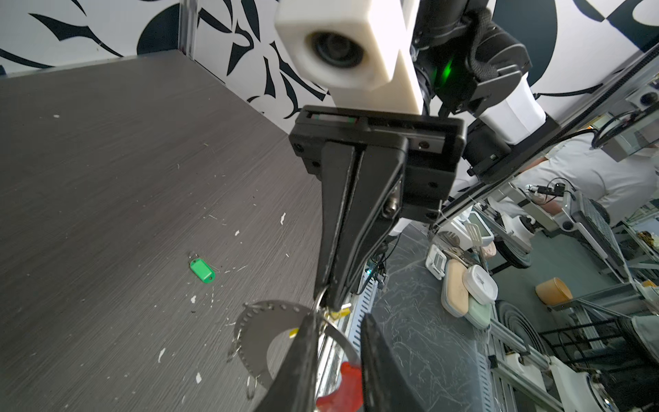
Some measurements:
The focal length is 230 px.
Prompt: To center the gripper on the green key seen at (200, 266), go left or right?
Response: left

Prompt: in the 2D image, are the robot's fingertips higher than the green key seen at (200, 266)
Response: no

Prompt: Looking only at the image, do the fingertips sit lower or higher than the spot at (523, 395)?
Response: higher

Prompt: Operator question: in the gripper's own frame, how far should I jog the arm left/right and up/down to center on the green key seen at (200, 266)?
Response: left by 242 mm, then down by 200 mm

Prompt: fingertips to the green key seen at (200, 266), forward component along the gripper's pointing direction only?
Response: approx. 256 mm

